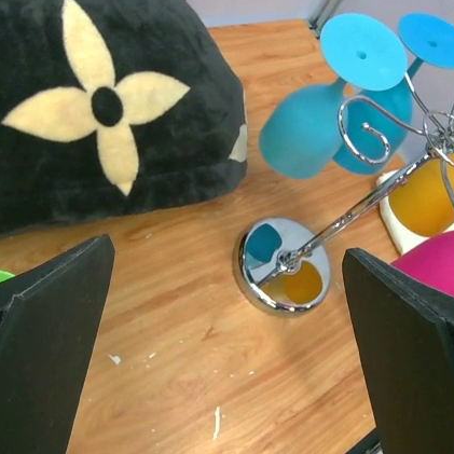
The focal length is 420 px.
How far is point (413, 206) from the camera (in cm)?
46.8
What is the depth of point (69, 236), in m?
0.528
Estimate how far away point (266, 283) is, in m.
0.567
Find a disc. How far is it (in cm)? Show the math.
Location: (359, 47)
Edges: (324, 25), (402, 77)
Apparent span = √((402 − 324)² + (77 − 25)²) = 94 px
Real span ≈ 7.5 cm
Distance = focal length × real span ÷ apparent span = 420 × 7.5 ÷ 94 = 33.5 cm
